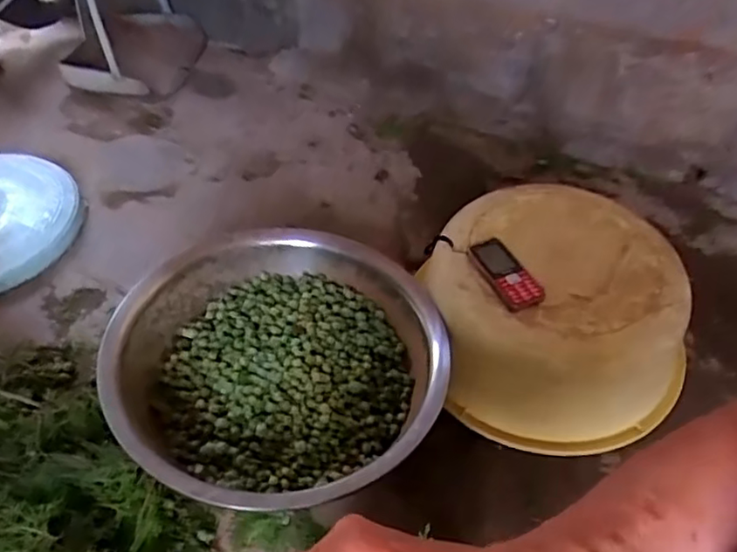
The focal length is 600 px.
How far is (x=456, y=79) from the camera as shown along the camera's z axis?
48.38 inches

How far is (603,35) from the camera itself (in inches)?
39.16

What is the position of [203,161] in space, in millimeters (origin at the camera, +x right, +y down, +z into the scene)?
(-361, -252, 1321)

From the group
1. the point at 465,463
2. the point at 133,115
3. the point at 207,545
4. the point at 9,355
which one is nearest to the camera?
the point at 207,545

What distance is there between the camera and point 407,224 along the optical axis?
4.010ft

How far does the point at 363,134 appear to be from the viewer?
4.480ft

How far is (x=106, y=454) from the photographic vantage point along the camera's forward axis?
774mm

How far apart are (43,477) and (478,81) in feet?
3.359

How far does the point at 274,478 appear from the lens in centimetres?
80.0

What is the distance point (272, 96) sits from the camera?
1.498 m

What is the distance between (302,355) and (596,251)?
1.509 feet

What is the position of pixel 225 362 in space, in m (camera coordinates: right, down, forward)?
(-0.214, 0.129, 0.903)

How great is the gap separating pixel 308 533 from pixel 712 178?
3.041 ft

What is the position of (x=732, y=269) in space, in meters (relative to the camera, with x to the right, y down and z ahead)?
(0.622, -0.011, 1.031)

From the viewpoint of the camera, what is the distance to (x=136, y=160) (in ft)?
4.331

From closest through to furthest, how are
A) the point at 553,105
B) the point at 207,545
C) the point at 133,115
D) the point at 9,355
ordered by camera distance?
the point at 207,545, the point at 9,355, the point at 553,105, the point at 133,115

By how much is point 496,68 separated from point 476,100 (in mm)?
89

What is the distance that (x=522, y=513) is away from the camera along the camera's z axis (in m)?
0.811

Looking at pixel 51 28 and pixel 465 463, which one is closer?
pixel 465 463

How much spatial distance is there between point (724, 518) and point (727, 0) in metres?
0.965

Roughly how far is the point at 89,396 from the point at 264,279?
31.4 centimetres

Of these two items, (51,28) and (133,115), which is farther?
(51,28)

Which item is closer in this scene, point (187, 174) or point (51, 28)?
point (187, 174)
